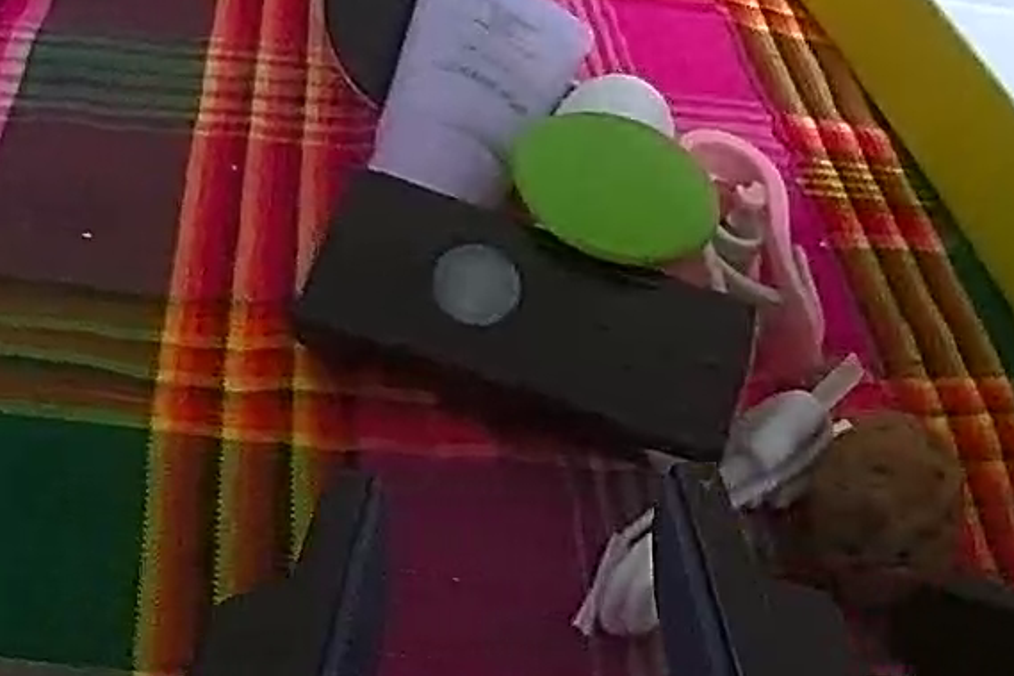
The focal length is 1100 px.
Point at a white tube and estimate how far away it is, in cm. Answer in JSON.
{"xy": [492, 57], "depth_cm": 19.5}
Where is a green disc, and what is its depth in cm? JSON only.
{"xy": [601, 186], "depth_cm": 16.9}
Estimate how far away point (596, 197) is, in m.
0.168
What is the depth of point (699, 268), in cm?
17.6
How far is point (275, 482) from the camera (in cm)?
15.1
